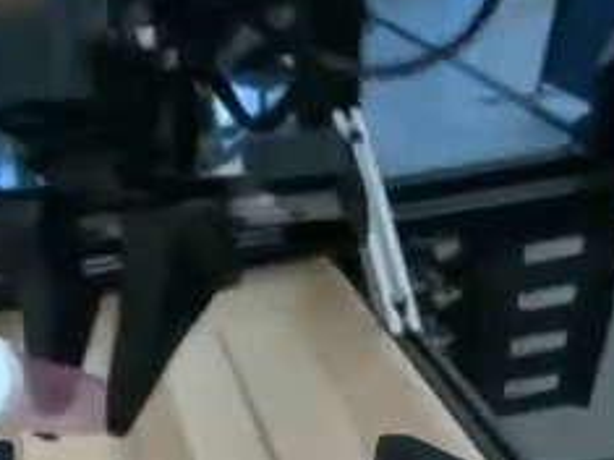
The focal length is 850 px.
Given 20 centimetres, is pixel (116, 84) nearer the camera than that?
A) No
B) Yes
=> A) No
Given 30 centimetres, is pixel (304, 314) nearer the camera than that?
A) Yes
B) No
=> B) No
Given 90 centimetres, is pixel (544, 223) nearer the camera than that?
A) No
B) Yes
=> B) Yes
Given 100 centimetres, is pixel (610, 275) nearer the camera than that?
A) Yes
B) No
=> A) Yes
Given 20 centimetres, is pixel (317, 445) nearer the camera than that?
A) Yes
B) No
=> B) No
